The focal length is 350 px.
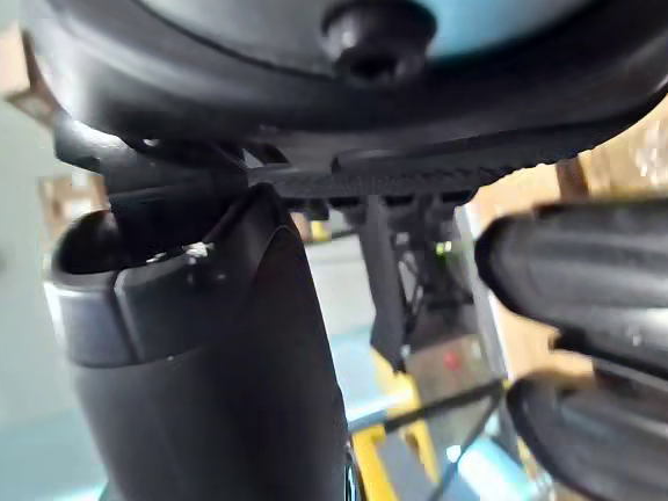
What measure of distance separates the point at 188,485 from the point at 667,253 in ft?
0.947

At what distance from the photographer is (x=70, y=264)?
0.062 meters

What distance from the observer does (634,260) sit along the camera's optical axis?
23.7 centimetres

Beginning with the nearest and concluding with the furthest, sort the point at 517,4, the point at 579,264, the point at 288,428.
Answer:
the point at 517,4
the point at 288,428
the point at 579,264

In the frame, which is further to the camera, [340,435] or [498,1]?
[340,435]

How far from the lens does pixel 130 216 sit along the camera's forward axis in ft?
0.237

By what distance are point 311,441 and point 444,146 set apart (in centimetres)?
6.7

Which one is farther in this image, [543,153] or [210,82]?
[543,153]

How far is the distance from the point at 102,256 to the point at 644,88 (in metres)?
0.108

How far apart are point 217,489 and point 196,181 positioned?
0.057 m

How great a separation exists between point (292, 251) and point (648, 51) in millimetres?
69

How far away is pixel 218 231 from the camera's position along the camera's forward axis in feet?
0.200

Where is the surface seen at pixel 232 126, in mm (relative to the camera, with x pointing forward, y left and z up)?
(62, 18, 22)

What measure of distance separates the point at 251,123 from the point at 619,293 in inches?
11.64

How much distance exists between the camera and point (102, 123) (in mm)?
64

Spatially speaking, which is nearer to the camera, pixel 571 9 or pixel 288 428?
pixel 571 9

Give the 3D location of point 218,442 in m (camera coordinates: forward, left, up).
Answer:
(0.058, 0.019, -0.031)

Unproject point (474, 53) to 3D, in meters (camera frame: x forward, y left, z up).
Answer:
(0.055, -0.022, 0.031)

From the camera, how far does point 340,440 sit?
0.284 feet

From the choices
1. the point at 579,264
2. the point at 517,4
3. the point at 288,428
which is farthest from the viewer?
the point at 579,264

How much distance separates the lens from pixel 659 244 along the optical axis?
0.736 ft

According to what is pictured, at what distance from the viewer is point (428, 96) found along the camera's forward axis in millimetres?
60

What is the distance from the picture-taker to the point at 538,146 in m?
0.075
